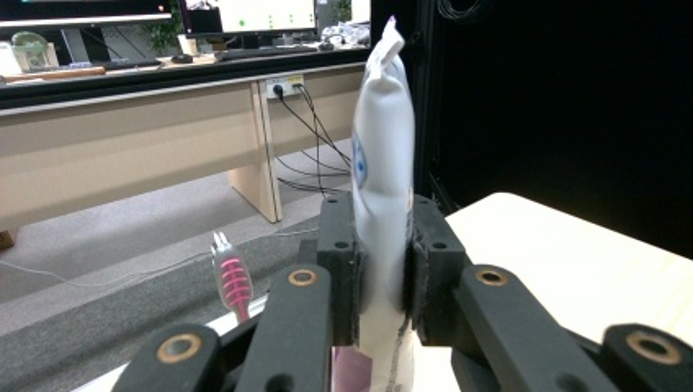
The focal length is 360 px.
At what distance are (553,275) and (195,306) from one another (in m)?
1.225

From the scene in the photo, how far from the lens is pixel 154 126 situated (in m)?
1.274

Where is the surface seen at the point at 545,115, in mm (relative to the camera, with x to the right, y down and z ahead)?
(587, -240, 1040)

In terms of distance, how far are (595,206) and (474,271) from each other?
115.9 cm

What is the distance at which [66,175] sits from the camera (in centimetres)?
117.5

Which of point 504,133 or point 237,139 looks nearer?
point 504,133

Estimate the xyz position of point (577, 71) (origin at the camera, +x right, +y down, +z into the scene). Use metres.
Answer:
(0.620, -0.335, 0.940)

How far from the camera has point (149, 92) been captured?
0.804 meters

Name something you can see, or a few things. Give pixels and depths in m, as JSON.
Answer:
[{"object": "tube", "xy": [383, 154], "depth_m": 0.075}, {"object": "toothbrush", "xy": [234, 280], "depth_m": 0.136}]

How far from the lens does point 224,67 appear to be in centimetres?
87.4

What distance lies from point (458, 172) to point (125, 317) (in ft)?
4.346

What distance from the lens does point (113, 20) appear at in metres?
1.403

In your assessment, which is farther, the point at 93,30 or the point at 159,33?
the point at 159,33

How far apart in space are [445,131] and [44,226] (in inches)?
78.84

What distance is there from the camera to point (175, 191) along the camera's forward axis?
2098 mm

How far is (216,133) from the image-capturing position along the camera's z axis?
1418mm

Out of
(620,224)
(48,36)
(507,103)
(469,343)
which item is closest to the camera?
(469,343)

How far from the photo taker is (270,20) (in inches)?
64.22
